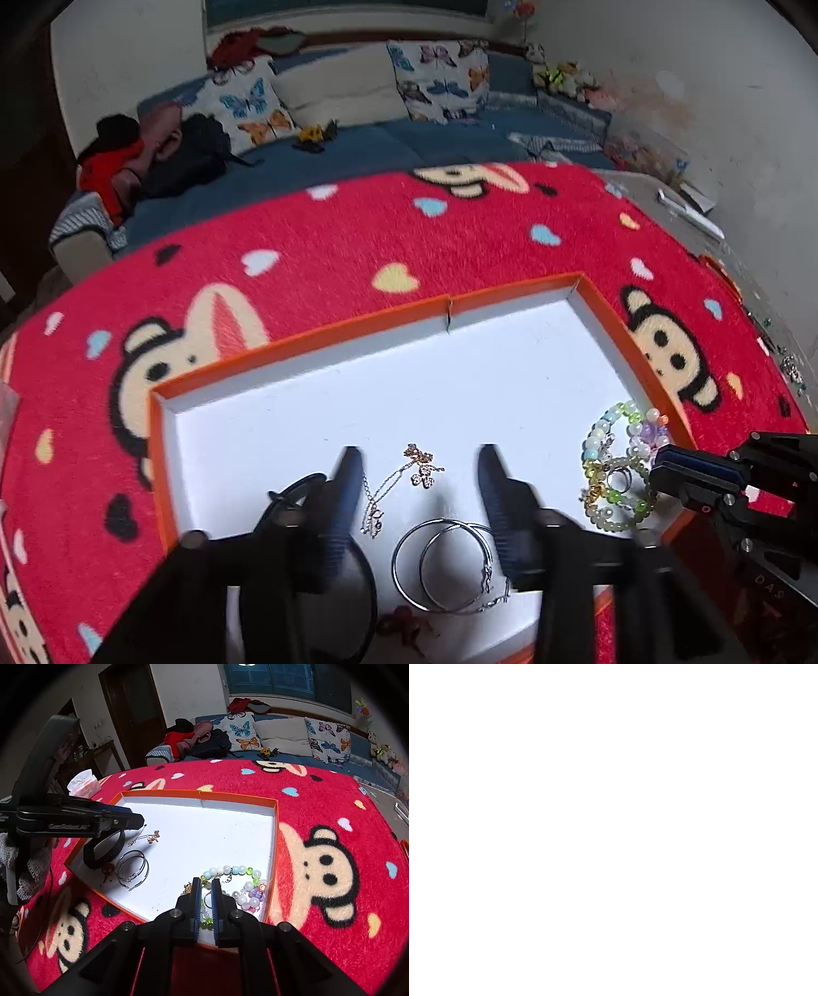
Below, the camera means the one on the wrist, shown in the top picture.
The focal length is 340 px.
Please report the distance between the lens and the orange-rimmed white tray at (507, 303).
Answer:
Along the camera's viewing axis, the orange-rimmed white tray at (507, 303) is 0.23 meters out.
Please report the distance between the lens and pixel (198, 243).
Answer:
Along the camera's viewing axis, pixel (198, 243) is 0.27 meters out.
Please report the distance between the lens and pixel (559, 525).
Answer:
Along the camera's viewing axis, pixel (559, 525) is 0.07 meters out.
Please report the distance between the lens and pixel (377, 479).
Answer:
Along the camera's viewing axis, pixel (377, 479) is 0.16 meters out.
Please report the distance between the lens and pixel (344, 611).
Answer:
Along the camera's viewing axis, pixel (344, 611) is 0.12 meters out.
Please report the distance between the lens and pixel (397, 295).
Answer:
Along the camera's viewing axis, pixel (397, 295) is 0.24 meters out.
